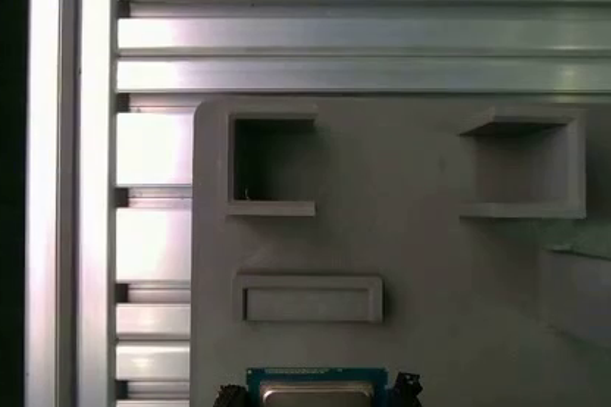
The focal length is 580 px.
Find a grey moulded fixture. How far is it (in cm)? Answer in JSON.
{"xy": [526, 155], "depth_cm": 23.3}
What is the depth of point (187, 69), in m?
0.25
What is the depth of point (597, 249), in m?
0.24
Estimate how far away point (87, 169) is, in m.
0.24
